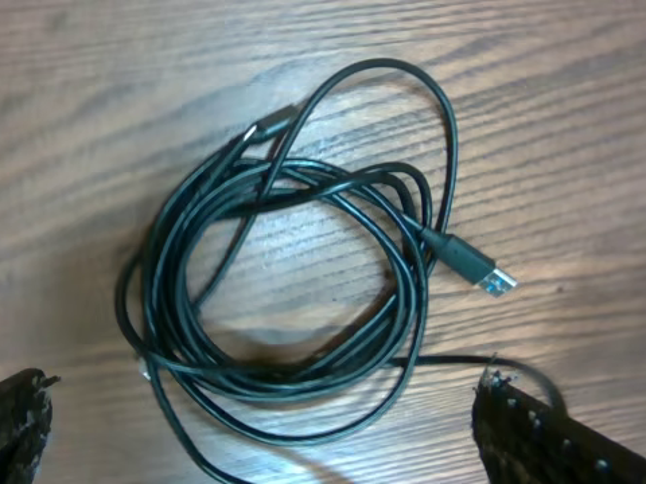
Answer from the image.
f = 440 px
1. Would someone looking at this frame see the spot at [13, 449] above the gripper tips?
No.
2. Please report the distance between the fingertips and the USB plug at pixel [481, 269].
15.9 cm away.
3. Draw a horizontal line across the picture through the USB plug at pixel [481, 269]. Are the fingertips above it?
No.
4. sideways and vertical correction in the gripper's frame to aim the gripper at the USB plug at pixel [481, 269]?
Go 10.4 cm right and 3.3 cm down.
